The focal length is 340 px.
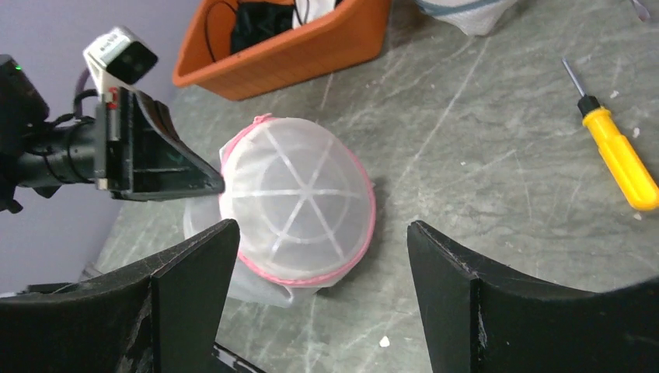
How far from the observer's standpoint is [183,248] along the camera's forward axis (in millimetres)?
107

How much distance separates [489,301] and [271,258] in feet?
0.807

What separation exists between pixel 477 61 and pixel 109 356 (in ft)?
1.285

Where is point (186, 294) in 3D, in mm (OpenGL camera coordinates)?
(-43, -32, -98)

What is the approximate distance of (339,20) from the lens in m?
0.357

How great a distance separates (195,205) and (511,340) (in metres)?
0.314

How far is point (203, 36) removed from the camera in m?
0.599

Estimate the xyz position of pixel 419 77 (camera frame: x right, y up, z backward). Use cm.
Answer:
(9.9, 12.8, -39.9)

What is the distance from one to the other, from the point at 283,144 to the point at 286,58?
0.619 ft

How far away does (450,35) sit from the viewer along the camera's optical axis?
1.300 ft

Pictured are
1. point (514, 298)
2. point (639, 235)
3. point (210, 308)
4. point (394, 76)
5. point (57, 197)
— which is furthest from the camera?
point (57, 197)

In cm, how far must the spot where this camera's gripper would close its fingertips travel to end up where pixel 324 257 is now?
16.4

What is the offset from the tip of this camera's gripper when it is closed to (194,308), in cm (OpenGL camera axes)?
(-3.8, -1.9, 4.6)

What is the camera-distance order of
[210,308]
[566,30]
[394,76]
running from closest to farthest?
[210,308] < [566,30] < [394,76]

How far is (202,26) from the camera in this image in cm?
59.9

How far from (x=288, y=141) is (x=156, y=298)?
9.45 inches

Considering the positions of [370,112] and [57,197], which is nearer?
[370,112]

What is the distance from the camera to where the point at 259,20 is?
0.562m

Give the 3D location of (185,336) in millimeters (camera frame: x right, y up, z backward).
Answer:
(-44, -44, -97)

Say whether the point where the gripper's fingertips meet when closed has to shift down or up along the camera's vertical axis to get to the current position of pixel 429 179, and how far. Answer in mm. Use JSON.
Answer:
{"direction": "up", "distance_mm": 24}

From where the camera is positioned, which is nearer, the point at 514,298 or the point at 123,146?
the point at 514,298

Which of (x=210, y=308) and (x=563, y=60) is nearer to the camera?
(x=210, y=308)

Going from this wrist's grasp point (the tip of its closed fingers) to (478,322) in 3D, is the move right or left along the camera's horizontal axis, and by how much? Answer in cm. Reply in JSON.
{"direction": "right", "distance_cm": 3.8}

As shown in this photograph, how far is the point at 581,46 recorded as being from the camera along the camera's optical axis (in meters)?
0.304

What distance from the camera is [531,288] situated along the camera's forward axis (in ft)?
0.232

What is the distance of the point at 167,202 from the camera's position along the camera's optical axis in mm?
626

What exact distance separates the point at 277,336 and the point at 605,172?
1.130 feet
